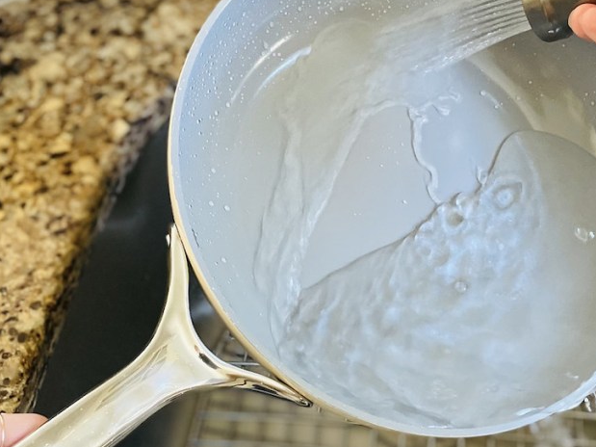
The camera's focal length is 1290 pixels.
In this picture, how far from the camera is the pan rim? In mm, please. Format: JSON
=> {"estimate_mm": 670}
